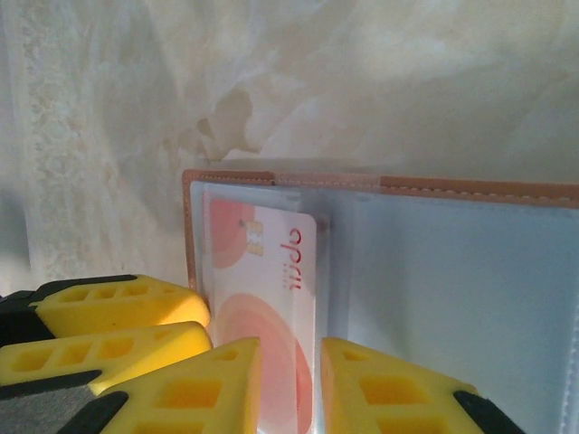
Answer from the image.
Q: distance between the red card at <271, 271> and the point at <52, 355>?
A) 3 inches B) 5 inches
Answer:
A
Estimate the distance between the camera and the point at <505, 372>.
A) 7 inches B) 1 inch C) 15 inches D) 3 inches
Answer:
D
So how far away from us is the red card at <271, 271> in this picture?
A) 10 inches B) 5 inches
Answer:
B
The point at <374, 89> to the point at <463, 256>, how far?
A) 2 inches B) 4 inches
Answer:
A
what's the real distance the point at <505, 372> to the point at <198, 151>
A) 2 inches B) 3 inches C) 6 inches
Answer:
C
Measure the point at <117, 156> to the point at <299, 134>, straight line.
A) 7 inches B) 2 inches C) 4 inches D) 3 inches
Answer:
A
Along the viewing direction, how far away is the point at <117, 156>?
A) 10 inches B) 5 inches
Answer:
A
